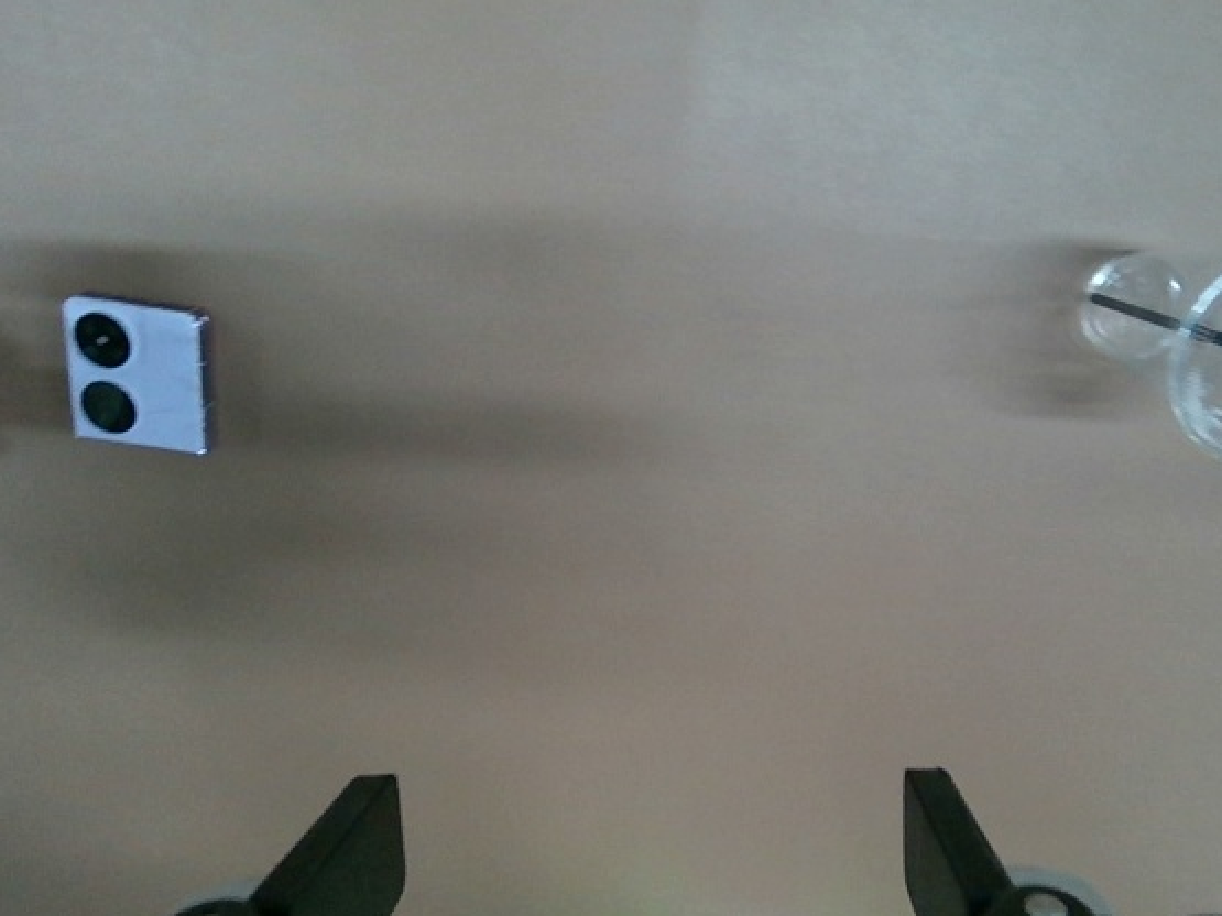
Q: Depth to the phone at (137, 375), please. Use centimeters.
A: 48.6 centimeters
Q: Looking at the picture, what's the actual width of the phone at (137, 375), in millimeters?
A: 81 millimeters
